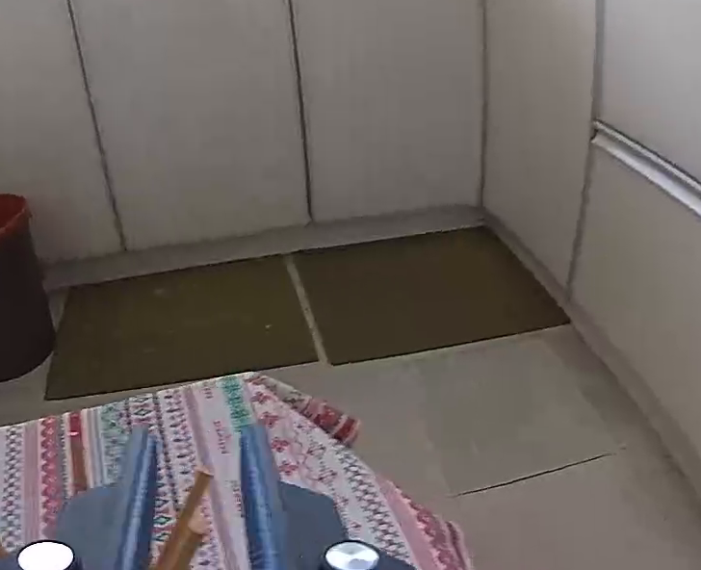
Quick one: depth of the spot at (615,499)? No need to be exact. Approximately 77 centimeters.
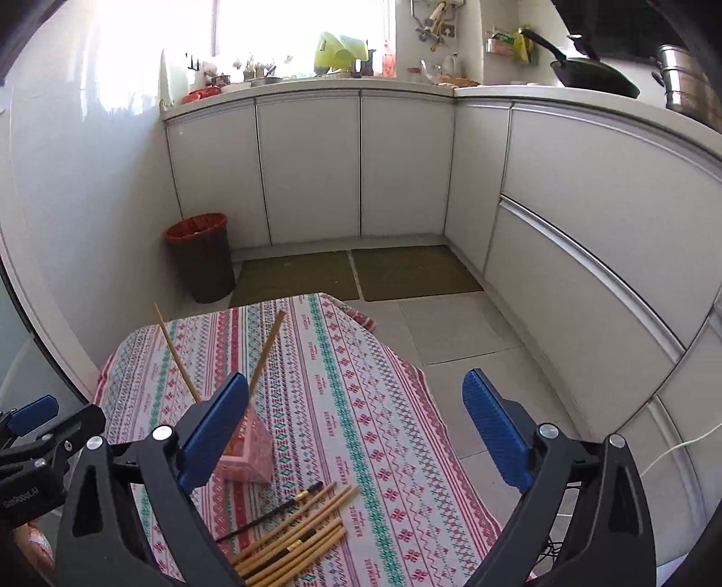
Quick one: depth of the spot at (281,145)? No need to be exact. Approximately 94 centimeters.
